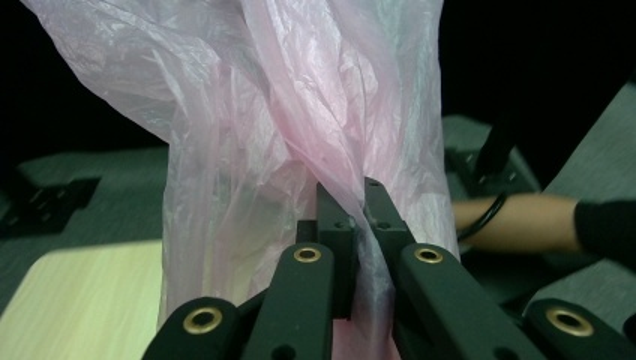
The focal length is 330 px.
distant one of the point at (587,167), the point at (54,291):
point at (587,167)
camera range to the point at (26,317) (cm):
46
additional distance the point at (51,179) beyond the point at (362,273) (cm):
149
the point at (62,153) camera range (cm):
145
